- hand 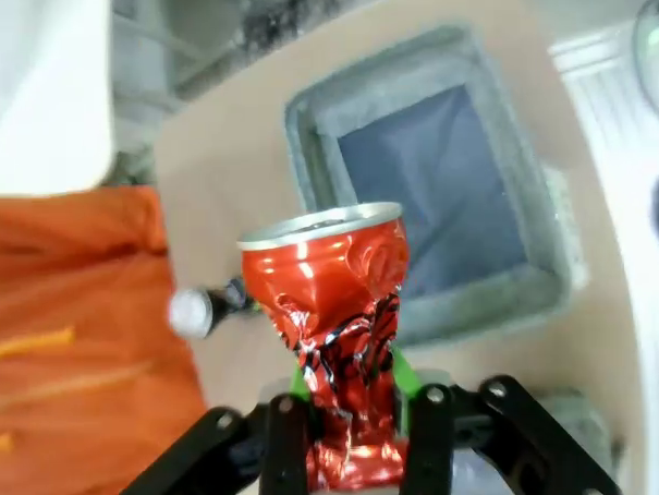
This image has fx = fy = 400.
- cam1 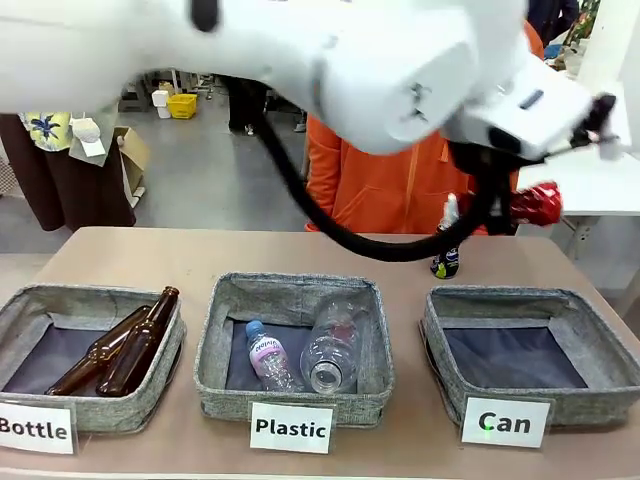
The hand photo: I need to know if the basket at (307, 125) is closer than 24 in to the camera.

yes

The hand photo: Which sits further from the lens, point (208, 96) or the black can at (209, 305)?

point (208, 96)

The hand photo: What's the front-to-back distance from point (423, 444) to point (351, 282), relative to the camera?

1 in

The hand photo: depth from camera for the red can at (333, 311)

4 in

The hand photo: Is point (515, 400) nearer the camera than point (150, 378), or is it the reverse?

point (515, 400)

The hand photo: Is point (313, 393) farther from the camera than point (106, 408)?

no

